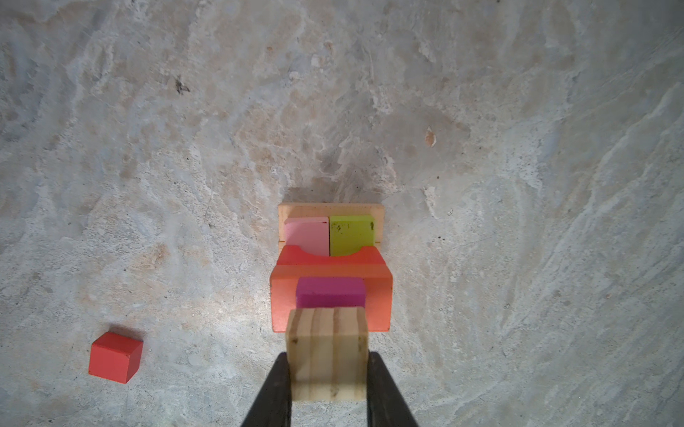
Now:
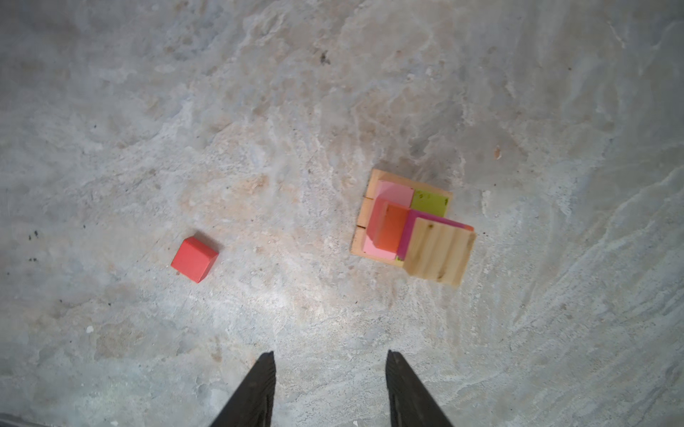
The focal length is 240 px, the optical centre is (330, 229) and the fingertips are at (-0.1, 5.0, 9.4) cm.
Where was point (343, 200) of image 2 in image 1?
[261, 246]
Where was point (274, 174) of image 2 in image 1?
[172, 240]
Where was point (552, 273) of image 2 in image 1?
[534, 260]
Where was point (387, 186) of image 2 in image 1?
[294, 228]
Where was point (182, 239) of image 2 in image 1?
[97, 337]
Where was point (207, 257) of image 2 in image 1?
[124, 354]
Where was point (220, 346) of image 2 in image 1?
out of view
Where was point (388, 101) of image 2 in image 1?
[276, 114]
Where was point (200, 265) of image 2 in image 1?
[120, 365]
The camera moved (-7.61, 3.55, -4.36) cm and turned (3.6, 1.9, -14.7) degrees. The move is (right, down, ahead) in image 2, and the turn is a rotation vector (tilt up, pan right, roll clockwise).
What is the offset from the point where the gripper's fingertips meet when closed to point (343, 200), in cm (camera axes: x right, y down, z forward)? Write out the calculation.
Same point in image 1: (261, 246)
Lens distortion: small
Without the rotation = (261, 246) rotated by (-3.6, -1.9, 14.7) degrees = (248, 242)
Shift in x = 248 - 343 = -95 px
Pixels from centre = 248 - 330 = -82 px
Depth = (focal length * move right - pixels from centre * move ahead) / shift = (240 * (-7.61) - (-82) * (-4.36)) / (-95) = (-1826.4 - 357.52) / (-95) = -2183.92 / (-95) = 23.0 cm
Right of the camera ≈ 1.3 cm
Down from the camera ≈ -2.6 cm
Offset = (right, down, depth) - fingertips = (1.3, -2.6, 23.0) - (-0.1, 5.0, 9.4) = (1.4, -7.6, 13.6) cm
Between the fingers? no
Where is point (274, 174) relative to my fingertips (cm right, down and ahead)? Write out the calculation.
Same point in image 1: (172, 240)
Lens distortion: small
Without the rotation = (172, 240) rotated by (-3.6, -1.9, 14.7) degrees = (161, 213)
Shift in x = 161 - 274 = -113 px
Pixels from centre = 161 - 330 = -169 px
Depth = (focal length * move right - pixels from centre * move ahead) / shift = (240 * (-7.61) - (-169) * (-4.36)) / (-113) = (-1826.4 - 736.84) / (-113) = -2563.24 / (-113) = 22.7 cm
Right of the camera ≈ -5.3 cm
Down from the camera ≈ -4.9 cm
Offset = (right, down, depth) - fingertips = (-5.3, -4.9, 22.7) - (-0.1, 5.0, 9.4) = (-5.2, -9.9, 13.3) cm
Between the fingers? no
